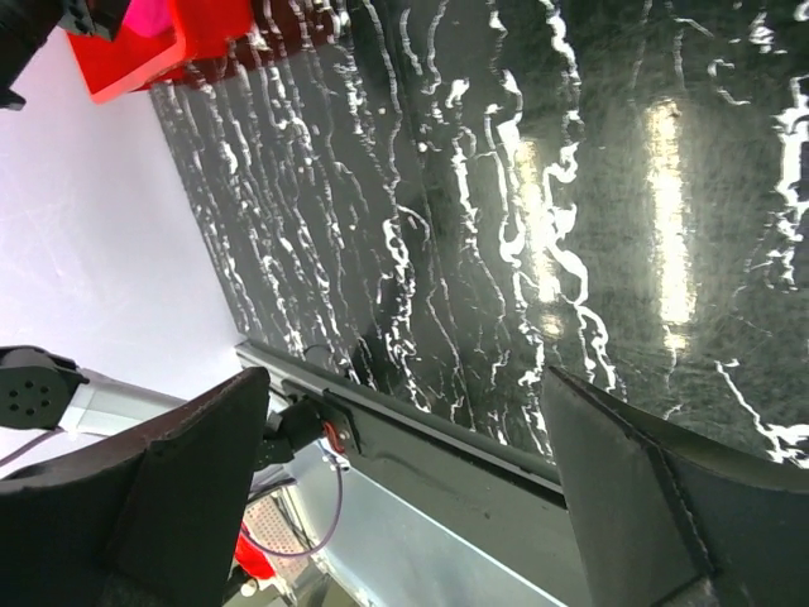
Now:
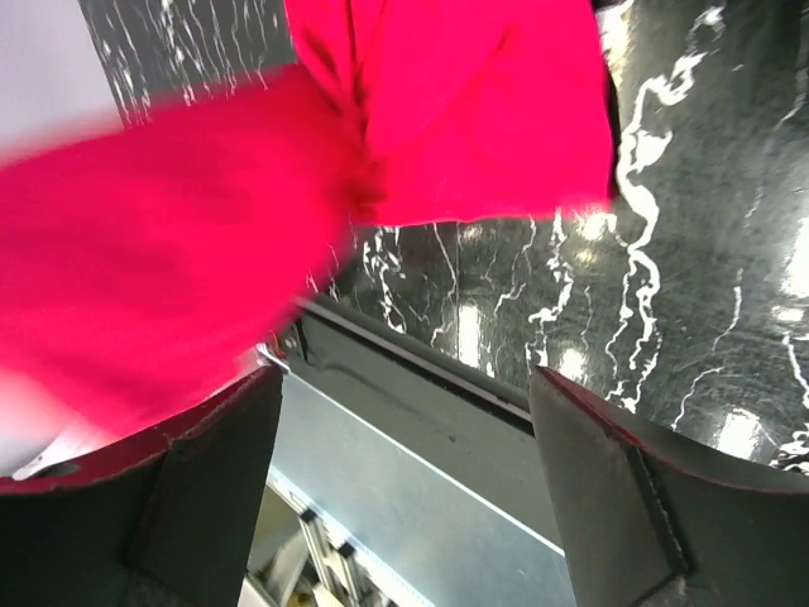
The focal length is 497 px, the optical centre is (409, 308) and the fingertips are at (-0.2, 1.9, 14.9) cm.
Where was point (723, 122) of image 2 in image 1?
[607, 189]
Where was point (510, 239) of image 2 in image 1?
[487, 312]
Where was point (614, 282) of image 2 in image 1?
[573, 337]
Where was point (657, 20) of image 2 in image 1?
[540, 124]
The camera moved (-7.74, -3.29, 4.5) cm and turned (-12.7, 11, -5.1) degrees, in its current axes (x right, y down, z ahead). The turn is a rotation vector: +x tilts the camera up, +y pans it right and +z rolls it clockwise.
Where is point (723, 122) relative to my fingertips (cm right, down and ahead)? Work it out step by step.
Match in image 1: (607, 189)
Lens distortion: small
Without the rotation = (607, 189) rotated by (12.7, -11, 5.1) degrees = (528, 90)
Parallax in x = 528 - 723 = -195 px
Pixels from centre = 528 - 409 = 119 px
Depth = (focal length · move right - pixels from centre · move ahead) / parallax = (497 · (-7.74) - 119 · 4.5) / (-195) = (-3846.78 - 535.5) / (-195) = -4382.28 / (-195) = 22.5 cm
Right of the camera ≈ 14.4 cm
Down from the camera ≈ -8.6 cm
Offset = (right, down, depth) - fingertips = (14.4, -8.6, 22.5) - (-0.2, 1.9, 14.9) = (14.6, -10.5, 7.6) cm
If I closed now, would that point be between the fingertips? no
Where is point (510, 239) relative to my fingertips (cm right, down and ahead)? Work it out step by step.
Match in image 1: (487, 312)
Lens distortion: small
Without the rotation = (487, 312) rotated by (12.7, -11, 5.1) degrees = (396, 203)
Parallax in x = 396 - 510 = -114 px
Pixels from centre = 396 - 409 = -13 px
Depth = (focal length · move right - pixels from centre · move ahead) / parallax = (497 · (-7.74) - (-13) · 4.5) / (-114) = (-3846.78 - (-58.5)) / (-114) = -3788.28 / (-114) = 33.2 cm
Right of the camera = (x - centre x) · depth / focal length = (510 - 409) · 33.2 / 497 = 6.7 cm
Down from the camera = (y - centre y) · depth / focal length = (239 - 308) · 33.2 / 497 = -4.6 cm
Offset = (right, down, depth) - fingertips = (6.7, -4.6, 33.2) - (-0.2, 1.9, 14.9) = (6.9, -6.5, 18.3) cm
If I closed now, would that point be between the fingertips? no
